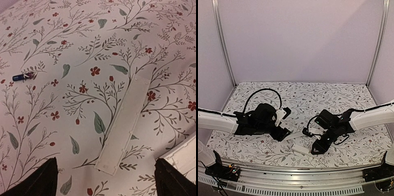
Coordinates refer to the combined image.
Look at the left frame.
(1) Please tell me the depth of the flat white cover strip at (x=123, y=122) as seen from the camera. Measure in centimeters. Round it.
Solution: approx. 19 cm
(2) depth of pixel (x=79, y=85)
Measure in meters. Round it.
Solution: approx. 0.21 m
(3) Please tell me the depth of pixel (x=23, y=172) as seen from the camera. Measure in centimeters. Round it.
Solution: approx. 17 cm
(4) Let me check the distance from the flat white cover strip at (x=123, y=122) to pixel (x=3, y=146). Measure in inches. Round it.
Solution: approx. 8 in
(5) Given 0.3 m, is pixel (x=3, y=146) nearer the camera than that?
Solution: yes
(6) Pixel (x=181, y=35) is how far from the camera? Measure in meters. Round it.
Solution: approx. 0.24 m
